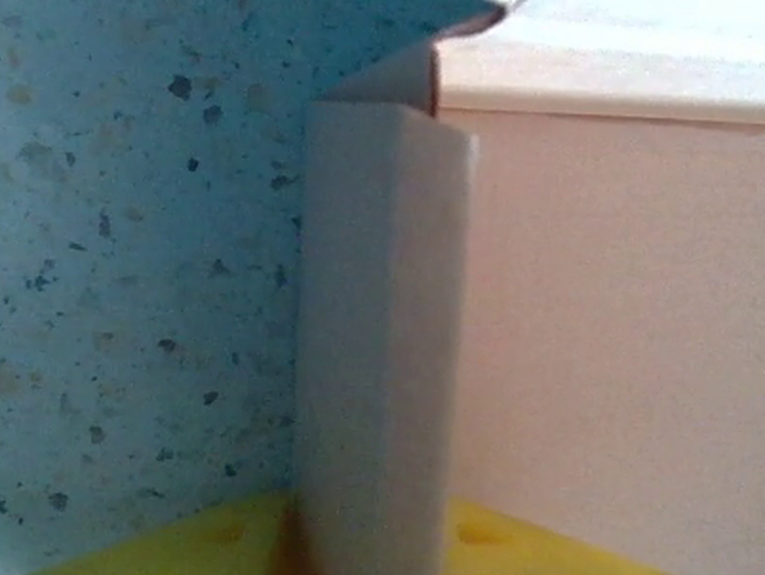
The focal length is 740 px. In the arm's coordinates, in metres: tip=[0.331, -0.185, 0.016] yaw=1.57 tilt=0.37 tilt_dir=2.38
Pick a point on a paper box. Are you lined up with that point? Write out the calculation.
Paper box: pixel (379, 374)
Going straight down, the gripper lands at: (342, 512)
Offset right in the picture ~ -0.005 m (measured parallel to the ground, though from here the point appears right of the landing spot)
Offset up in the picture ~ 0.031 m
Picture right, in the arm's axes = (cos(yaw), sin(yaw)) = (cos(1.57), sin(1.57)) = (0.001, 1.000)
Picture up, in the arm's axes = (-sin(yaw), cos(yaw)) = (-1.000, 0.001)
Move = offset right * picture right + offset up * picture up = -0.005 * (0.001, 1.000) + 0.031 * (-1.000, 0.001) = (-0.031, -0.005) m
Target = tip + move = (0.331, -0.185) + (-0.031, -0.005) = (0.300, -0.190) m
Distance to move = sqrt((-0.031)**2 + (-0.005)**2) = 0.031 m
Lined up (within 0.02 m)? 0.031 >= 0.02, so no
